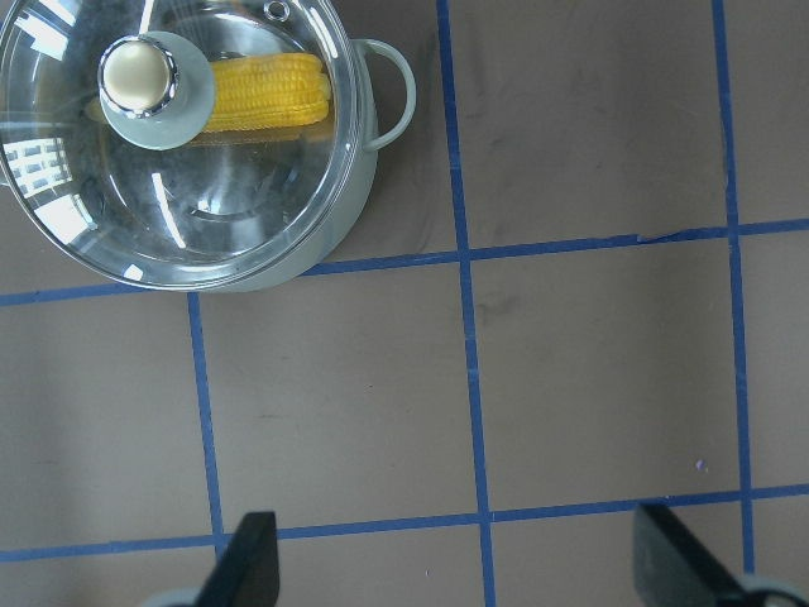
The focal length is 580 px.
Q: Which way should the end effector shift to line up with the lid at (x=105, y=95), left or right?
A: The lid at (x=105, y=95)? left.
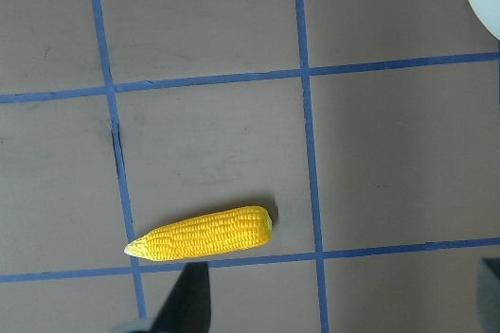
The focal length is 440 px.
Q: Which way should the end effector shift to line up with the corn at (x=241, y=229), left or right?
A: The corn at (x=241, y=229)? left.
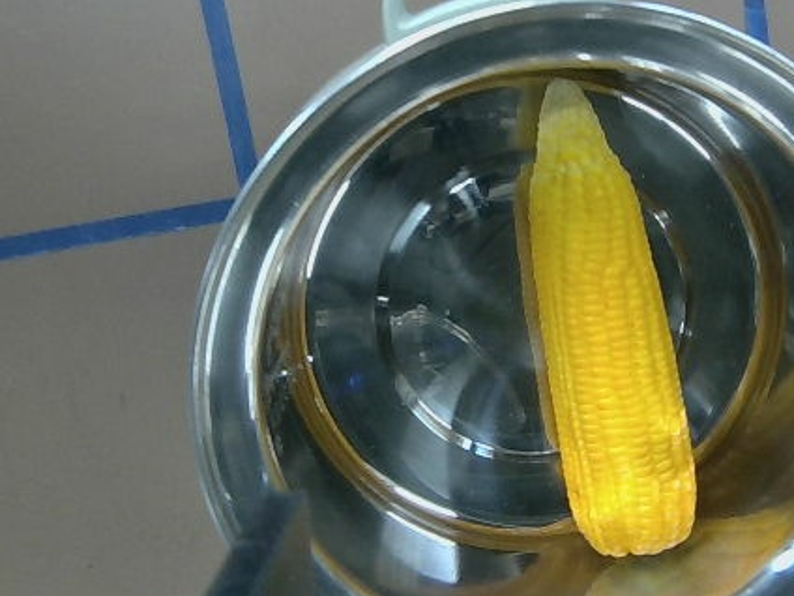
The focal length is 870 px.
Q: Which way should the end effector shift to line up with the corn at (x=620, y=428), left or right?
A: The corn at (x=620, y=428)? right.
